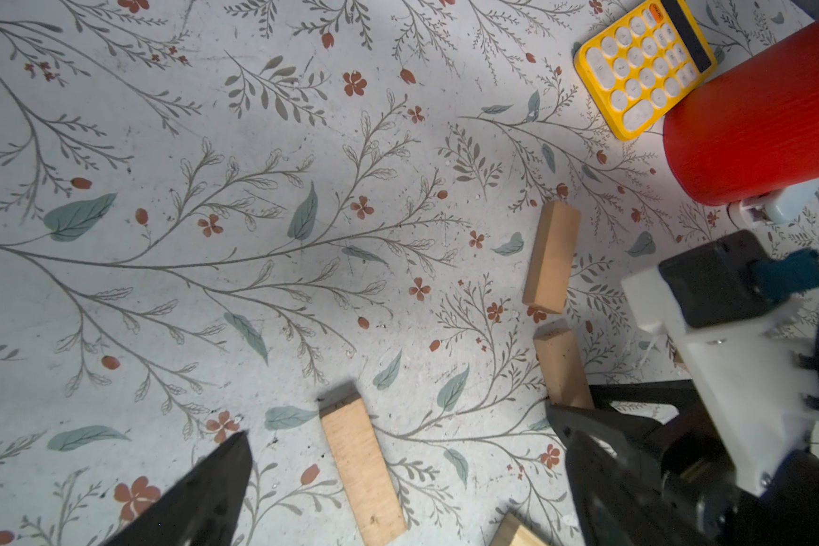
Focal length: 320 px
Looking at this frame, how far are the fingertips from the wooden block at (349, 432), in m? The distance separating the wooden block at (349, 432) from the fingertips is 0.097 m.
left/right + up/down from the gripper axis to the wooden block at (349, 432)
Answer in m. The alignment correction needed for the wooden block at (349, 432) in the tool frame is 0.031 m left and 0.069 m down.
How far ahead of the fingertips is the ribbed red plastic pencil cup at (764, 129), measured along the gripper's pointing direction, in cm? To be level with the ribbed red plastic pencil cup at (764, 129), the gripper must still advance 18.7 cm.
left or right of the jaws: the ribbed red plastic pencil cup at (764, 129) The lateral correction needed for the ribbed red plastic pencil cup at (764, 129) is to the right.
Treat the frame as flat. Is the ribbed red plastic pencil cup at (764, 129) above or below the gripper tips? The ribbed red plastic pencil cup at (764, 129) appears above the gripper tips in the frame.
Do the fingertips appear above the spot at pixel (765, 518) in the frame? Yes.
